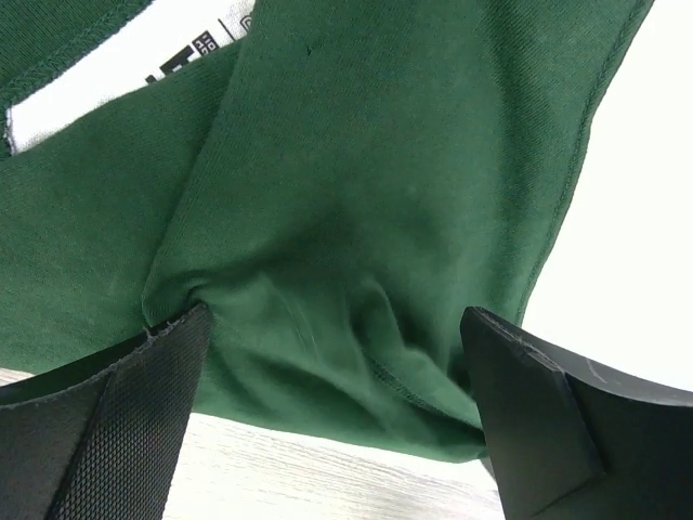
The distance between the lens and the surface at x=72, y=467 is 7.2 cm.
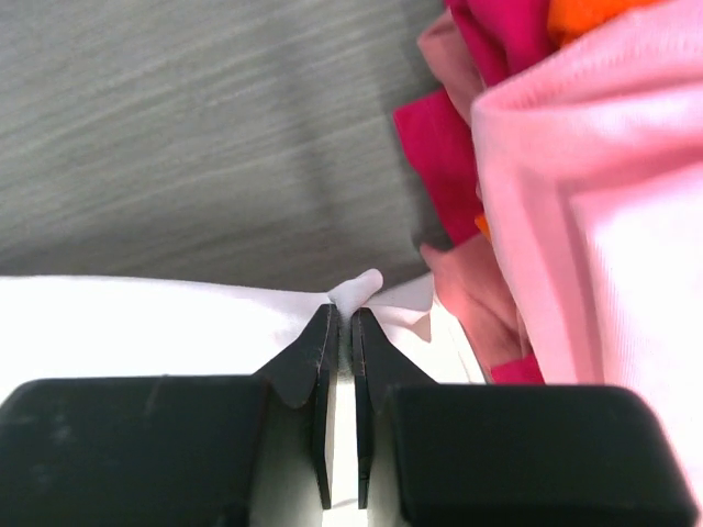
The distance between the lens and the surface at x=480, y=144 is 12.1 cm.
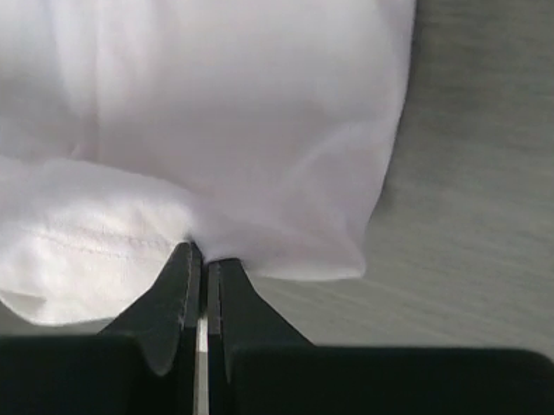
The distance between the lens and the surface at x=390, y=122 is 20.2 cm.
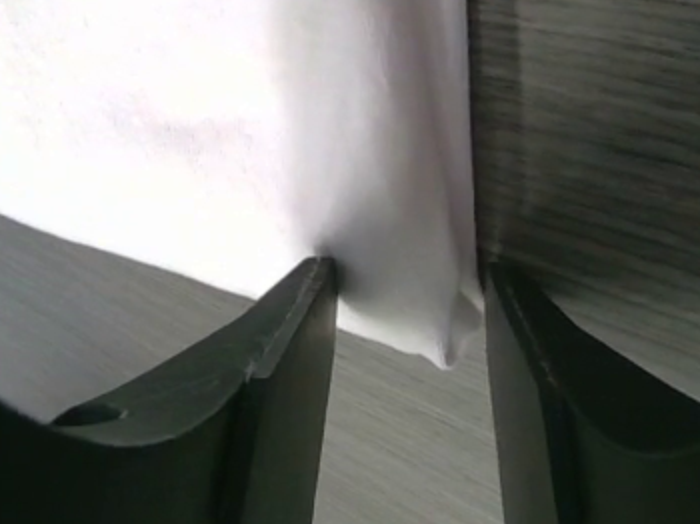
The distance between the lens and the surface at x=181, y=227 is 18.1 cm.
